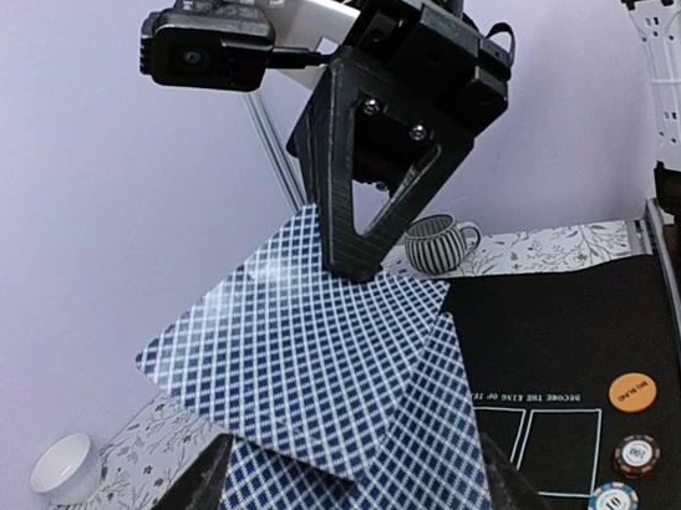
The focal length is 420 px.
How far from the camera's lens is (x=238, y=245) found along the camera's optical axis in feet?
2.800

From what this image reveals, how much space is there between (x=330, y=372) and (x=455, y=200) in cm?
75.3

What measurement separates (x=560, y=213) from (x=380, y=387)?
737mm

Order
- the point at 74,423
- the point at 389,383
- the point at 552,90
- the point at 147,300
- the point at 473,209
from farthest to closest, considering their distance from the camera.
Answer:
the point at 473,209, the point at 147,300, the point at 552,90, the point at 74,423, the point at 389,383

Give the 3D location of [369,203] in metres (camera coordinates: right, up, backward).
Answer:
(0.037, 0.068, -0.552)

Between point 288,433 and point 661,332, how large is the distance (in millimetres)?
459

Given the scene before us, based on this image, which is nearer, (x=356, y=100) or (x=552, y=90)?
(x=356, y=100)

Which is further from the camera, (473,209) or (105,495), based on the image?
(473,209)

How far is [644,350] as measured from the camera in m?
0.361

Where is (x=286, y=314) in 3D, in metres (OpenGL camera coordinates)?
(-0.015, -0.017, -0.117)

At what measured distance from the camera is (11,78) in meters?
0.482

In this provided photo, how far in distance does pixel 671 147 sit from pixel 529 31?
0.332 m

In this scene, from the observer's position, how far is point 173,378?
0.093 m

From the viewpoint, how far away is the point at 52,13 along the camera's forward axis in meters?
0.523

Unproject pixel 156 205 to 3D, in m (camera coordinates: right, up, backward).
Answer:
(-0.328, 0.086, -0.704)

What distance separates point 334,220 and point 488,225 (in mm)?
724

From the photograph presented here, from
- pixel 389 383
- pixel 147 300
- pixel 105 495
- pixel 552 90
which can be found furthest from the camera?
pixel 147 300

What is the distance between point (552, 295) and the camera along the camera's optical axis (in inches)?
20.27

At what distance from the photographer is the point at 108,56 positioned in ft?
2.038

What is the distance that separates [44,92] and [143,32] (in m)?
0.582

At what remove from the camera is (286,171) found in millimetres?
962

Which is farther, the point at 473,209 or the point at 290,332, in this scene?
the point at 473,209

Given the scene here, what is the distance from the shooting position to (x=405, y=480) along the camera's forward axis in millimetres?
78
